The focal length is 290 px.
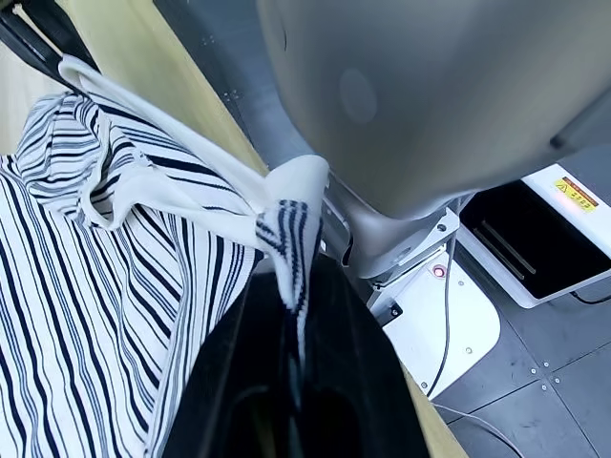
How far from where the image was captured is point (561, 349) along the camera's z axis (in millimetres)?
782

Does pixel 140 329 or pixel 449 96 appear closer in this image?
pixel 449 96

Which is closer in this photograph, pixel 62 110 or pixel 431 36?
pixel 431 36

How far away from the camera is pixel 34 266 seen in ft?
0.653

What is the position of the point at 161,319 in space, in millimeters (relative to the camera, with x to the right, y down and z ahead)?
(-87, 43, 171)

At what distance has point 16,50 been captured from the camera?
0.144 m

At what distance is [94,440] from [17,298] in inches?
4.66

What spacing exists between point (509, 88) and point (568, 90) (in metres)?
0.015

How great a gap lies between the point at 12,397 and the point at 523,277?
3.151 feet

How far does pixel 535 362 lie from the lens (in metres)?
0.774

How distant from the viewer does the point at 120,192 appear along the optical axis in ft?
0.667

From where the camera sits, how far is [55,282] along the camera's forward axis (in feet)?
0.636

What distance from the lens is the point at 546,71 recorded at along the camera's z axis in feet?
0.267

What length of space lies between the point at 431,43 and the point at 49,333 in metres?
0.263

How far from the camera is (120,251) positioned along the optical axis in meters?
0.191

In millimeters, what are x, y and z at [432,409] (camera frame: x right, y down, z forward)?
(71, 94, 166)

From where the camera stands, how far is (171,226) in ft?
0.603

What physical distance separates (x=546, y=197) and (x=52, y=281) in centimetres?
84.2

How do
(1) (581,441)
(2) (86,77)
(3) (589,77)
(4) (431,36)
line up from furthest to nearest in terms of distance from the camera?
(1) (581,441) > (2) (86,77) > (4) (431,36) > (3) (589,77)

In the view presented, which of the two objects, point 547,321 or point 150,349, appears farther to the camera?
point 547,321

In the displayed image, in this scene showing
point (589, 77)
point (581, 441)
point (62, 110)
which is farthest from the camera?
point (581, 441)

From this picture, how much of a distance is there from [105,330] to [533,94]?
0.240 meters

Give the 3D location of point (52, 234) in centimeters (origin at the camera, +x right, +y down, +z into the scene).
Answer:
(-18.1, -0.8, 20.5)
